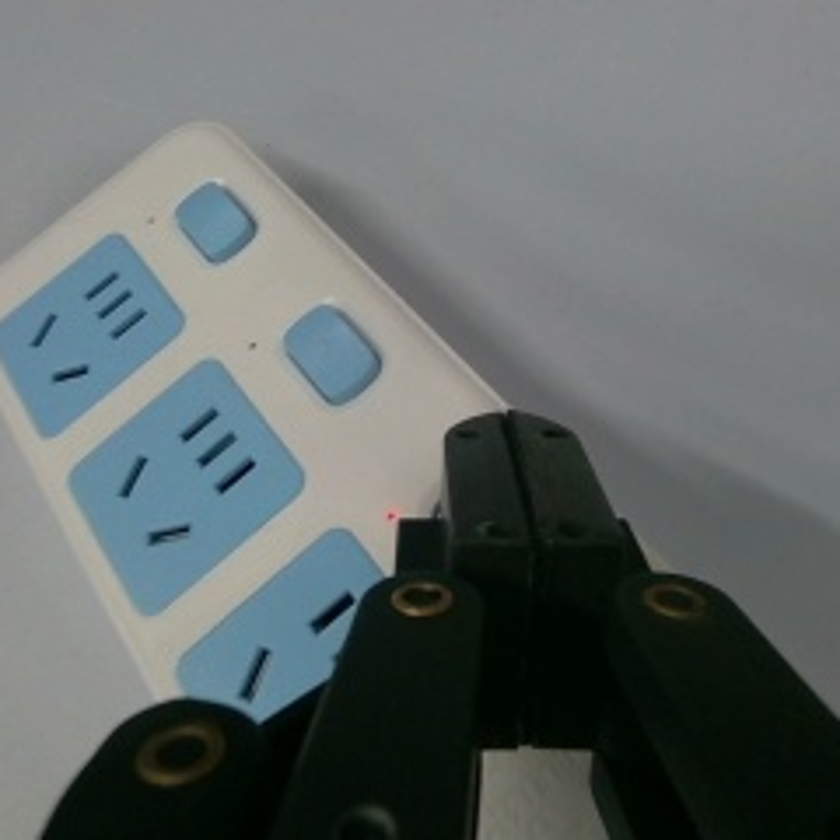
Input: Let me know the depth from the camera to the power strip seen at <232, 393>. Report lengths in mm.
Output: About 131 mm.
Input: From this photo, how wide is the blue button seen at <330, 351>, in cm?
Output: Roughly 1.1 cm.
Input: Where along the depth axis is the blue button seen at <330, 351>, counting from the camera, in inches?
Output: It's about 5.1 in away.
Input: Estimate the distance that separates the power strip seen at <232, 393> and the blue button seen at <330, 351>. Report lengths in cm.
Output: ~1.9 cm
